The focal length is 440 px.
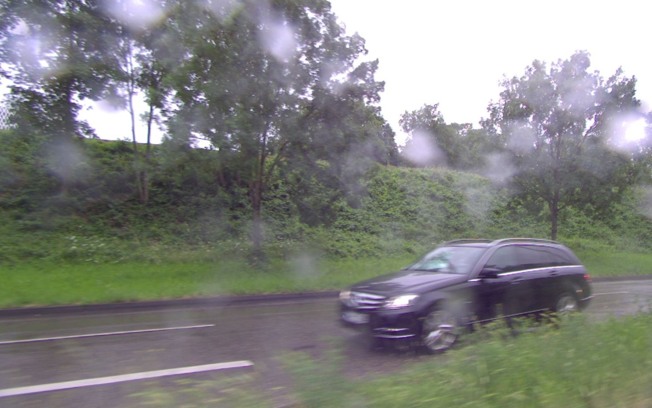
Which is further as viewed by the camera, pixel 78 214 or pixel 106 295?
pixel 78 214

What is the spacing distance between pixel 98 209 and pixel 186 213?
143 inches

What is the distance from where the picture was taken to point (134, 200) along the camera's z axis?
2127cm

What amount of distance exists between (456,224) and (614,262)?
31.0 feet

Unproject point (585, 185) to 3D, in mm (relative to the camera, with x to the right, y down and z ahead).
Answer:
(11908, -848, 19291)

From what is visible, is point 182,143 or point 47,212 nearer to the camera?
point 182,143

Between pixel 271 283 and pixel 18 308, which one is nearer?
pixel 18 308

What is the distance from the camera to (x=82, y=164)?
22.2 metres

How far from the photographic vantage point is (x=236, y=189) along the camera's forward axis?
77.1ft

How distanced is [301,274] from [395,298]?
8316 mm

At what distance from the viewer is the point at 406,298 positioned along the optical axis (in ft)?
19.5

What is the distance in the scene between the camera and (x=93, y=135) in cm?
2175

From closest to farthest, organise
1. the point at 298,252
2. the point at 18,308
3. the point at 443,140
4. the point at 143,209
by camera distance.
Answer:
the point at 18,308
the point at 298,252
the point at 143,209
the point at 443,140

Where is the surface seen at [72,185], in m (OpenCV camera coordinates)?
(-11.40, -0.79, 20.78)

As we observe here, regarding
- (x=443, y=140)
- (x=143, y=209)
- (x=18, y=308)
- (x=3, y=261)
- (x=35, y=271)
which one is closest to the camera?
(x=18, y=308)

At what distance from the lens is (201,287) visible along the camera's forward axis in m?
11.2

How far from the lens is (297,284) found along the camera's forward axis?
12025mm

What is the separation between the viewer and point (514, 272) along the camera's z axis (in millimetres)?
6059

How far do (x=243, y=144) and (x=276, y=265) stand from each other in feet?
14.4

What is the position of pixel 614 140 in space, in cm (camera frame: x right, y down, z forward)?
(1251, -265, 1822)

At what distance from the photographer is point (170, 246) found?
58.7 feet

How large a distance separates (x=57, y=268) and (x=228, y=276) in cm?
548

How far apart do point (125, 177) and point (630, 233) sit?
111 ft
